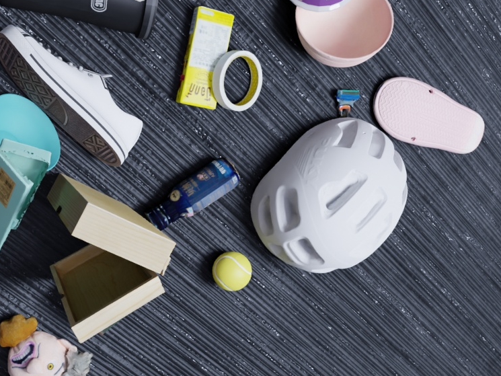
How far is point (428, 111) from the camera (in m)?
1.073
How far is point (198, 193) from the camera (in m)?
0.954
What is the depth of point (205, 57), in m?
0.949
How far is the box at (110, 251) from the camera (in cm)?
85.1
